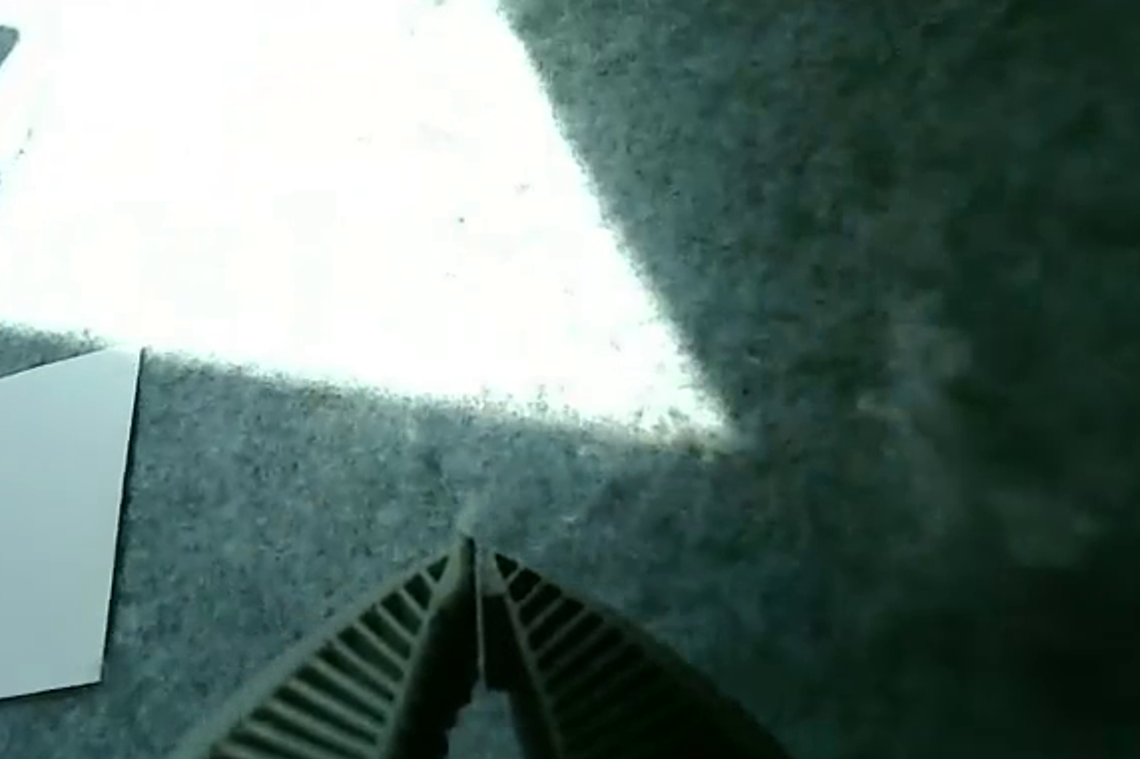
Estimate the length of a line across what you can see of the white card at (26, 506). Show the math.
Real size ≈ 8.6 cm
Endpoints: (3, 699), (44, 365)
Apparent size = √((44 − 3)² + (699 − 365)²) = 337 px
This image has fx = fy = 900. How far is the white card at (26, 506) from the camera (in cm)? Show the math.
Distance = focal length × real size ÷ apparent size = 900 × 8.6 ÷ 337 = 23.0 cm
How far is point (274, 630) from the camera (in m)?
0.190
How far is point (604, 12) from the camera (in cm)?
21.3
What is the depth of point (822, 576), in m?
0.153
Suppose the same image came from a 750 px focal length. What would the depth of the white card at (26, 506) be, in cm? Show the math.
Distance = focal length × real size ÷ apparent size = 750 × 8.6 ÷ 337 = 19.1 cm
